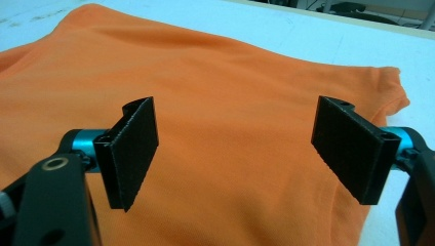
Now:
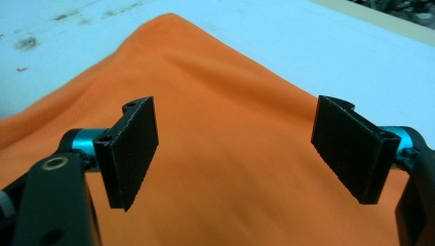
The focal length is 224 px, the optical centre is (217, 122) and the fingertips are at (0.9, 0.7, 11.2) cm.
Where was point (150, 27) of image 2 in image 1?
[77, 12]
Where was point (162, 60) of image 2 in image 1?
[97, 33]
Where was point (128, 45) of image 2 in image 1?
[62, 25]
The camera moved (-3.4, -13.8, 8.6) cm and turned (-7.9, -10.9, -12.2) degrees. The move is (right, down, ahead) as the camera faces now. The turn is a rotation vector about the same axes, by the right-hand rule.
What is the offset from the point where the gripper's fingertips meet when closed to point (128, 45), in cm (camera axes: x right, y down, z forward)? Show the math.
Match in image 1: (62, 25)
Lens distortion: small
With the camera's turn undone = (62, 25) rotated by (7.9, 10.9, 12.2) degrees = (135, -29)
Disparity in y = -29 - 45 = -74 px
Pixels from centre = -29 - 122 = -151 px
Depth = (focal length × move down - pixels from centre × move ahead) / disparity = (224 × (-13.8) - (-151) × 8.6) / (-74) = (-3091.2 - (-1298.6)) / (-74) = -1792.6 / (-74) = 24.2 cm
Right of the camera = (x - centre x) × depth / focal length = (128 - 217) × 24.2 / 224 = -9.6 cm
Down from the camera = (y - centre y) × depth / focal length = (45 - 122) × 24.2 / 224 = -8.3 cm
Offset = (right, down, depth) - fingertips = (-9.6, -8.3, 24.2) - (0.9, 0.7, 11.2) = (-10.5, -9.0, 13.0) cm
If I closed now, would that point be between the fingertips? no
